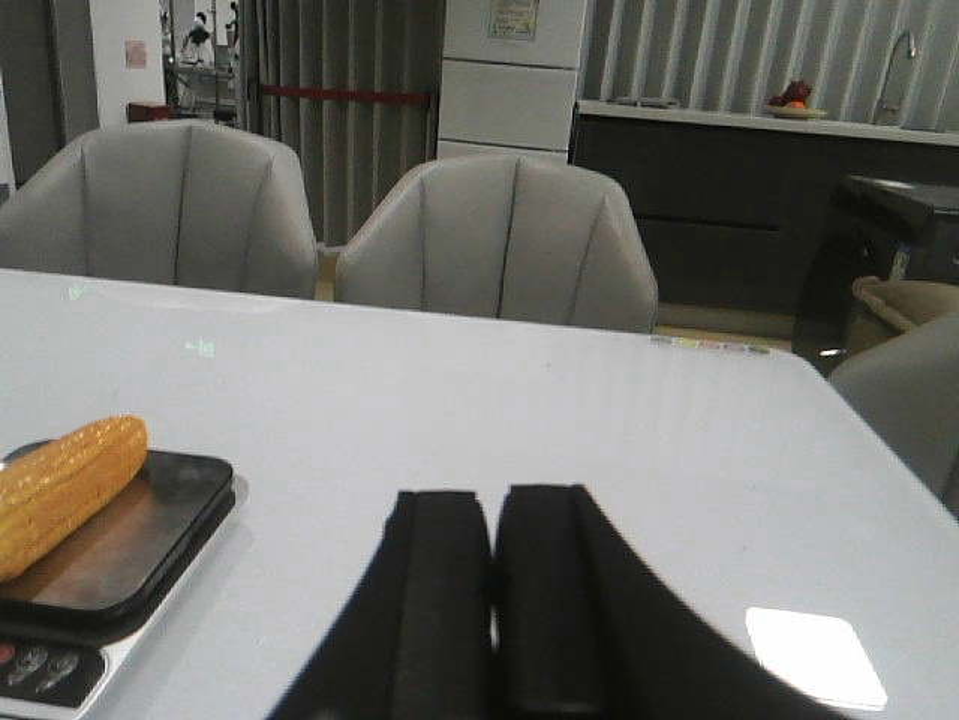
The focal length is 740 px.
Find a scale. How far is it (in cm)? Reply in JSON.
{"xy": [75, 615], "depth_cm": 33.3}
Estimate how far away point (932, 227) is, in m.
1.568
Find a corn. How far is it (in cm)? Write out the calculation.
Pixel: (54, 486)
Endpoints: (33, 452), (86, 519)
Span in the image = sqrt((86 - 33)^2 + (519 - 452)^2) = 85 px
Real span ≈ 4.3 cm
Depth = focal length * real span / span in the image = 740 * 4.3 / 85 = 37.4 cm
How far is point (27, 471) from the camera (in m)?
0.361
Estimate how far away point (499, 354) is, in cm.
78.1
